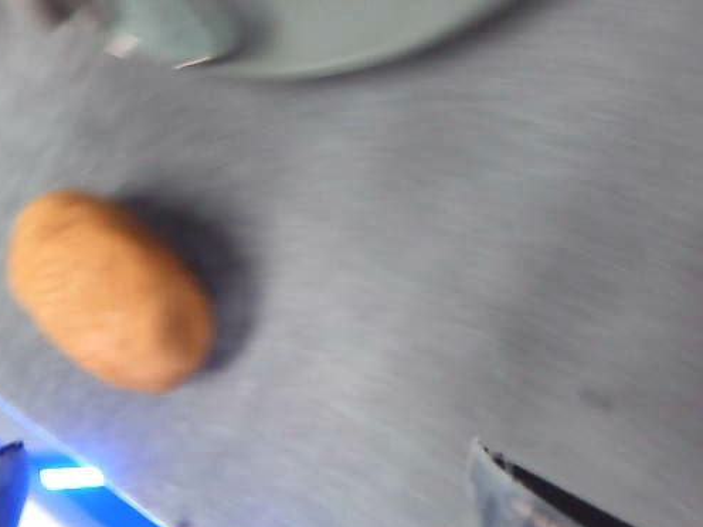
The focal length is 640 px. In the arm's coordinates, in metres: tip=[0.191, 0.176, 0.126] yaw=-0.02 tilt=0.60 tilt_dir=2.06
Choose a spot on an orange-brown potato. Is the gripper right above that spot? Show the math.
Orange-brown potato: at (111, 295)
Going straight down, the gripper lands at: (355, 446)
Error right in the image: about -0.083 m
Error up in the image: about 0.054 m
Image right, in the arm's axes = (cos(yaw), sin(yaw)) = (cos(-0.02), sin(-0.02)) = (1.000, -0.020)
Image up, in the arm's axes = (-sin(yaw), cos(yaw)) = (0.020, 1.000)
Move = error right * image right + error up * image up = -0.083 * (1.000, -0.020) + 0.054 * (0.020, 1.000) = (-0.082, 0.056) m
Target = tip + move = (0.191, 0.176) + (-0.082, 0.056) = (0.109, 0.232) m
Length of the move = sqrt((-0.082)^2 + 0.056^2) = 0.099 m
Lined up (within 0.02 m)? 0.099 >= 0.02, so no
